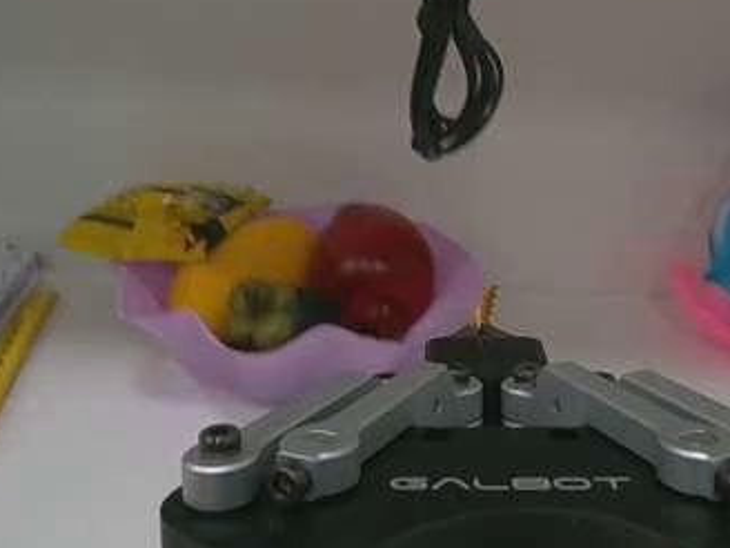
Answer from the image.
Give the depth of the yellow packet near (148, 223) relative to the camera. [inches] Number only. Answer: 20.7
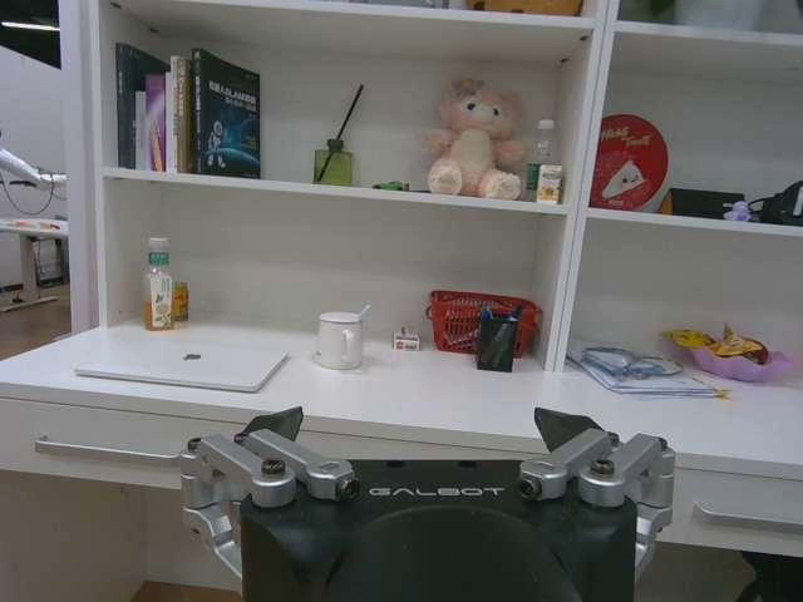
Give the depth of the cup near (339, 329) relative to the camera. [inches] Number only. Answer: 36.3
